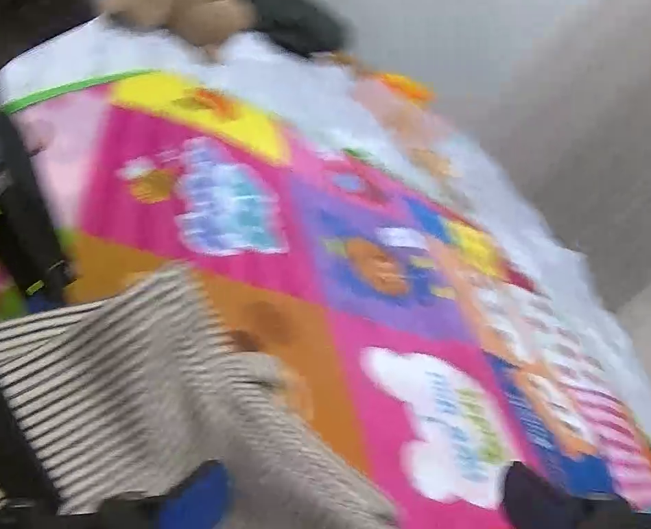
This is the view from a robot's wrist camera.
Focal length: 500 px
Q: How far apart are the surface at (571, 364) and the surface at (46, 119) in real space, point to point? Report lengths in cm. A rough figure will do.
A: My estimate is 72cm.
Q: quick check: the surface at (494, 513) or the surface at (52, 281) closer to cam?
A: Closer: the surface at (52, 281)
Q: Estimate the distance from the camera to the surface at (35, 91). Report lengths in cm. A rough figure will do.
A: It's 39cm away.
